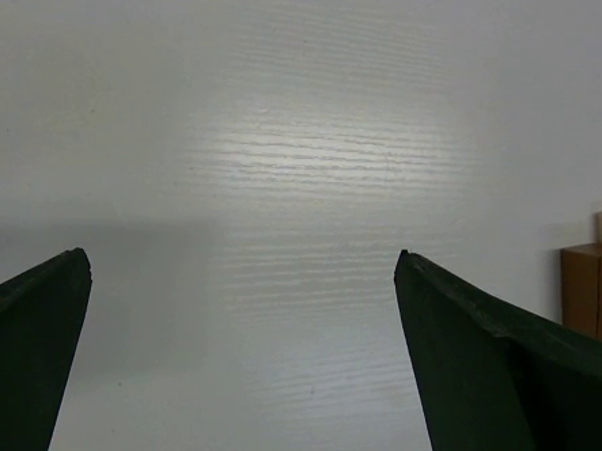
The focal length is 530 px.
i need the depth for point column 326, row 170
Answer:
0.276 metres
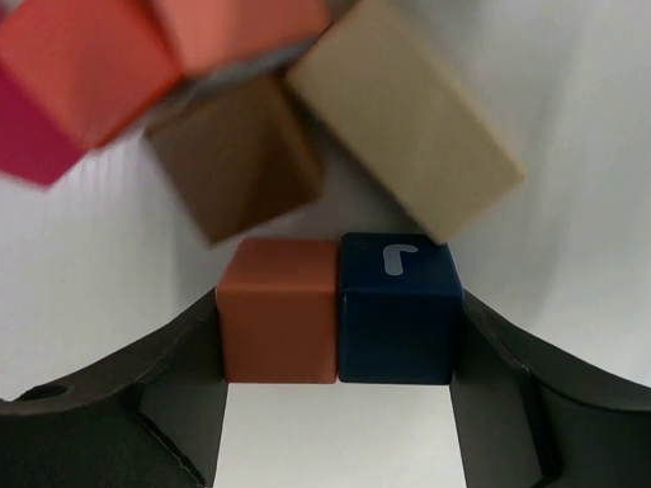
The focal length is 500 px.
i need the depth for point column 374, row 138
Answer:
0.118 metres
